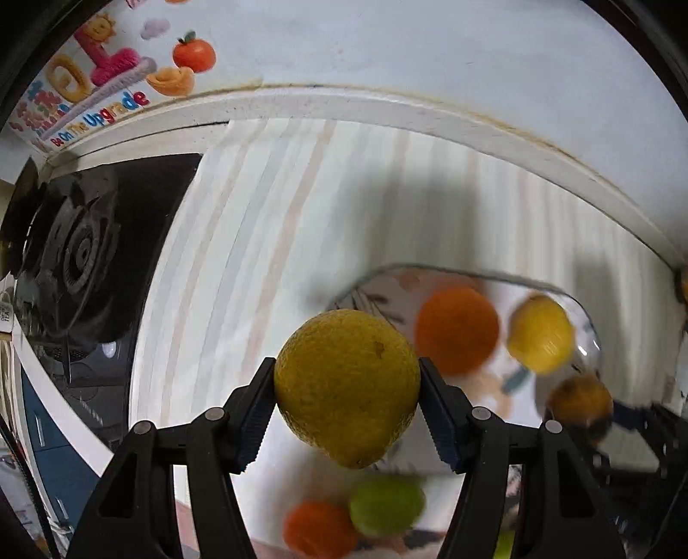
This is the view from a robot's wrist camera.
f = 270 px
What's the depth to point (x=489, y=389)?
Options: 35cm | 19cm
19cm

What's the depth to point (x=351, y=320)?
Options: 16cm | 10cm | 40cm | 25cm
10cm

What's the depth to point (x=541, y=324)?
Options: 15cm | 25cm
15cm

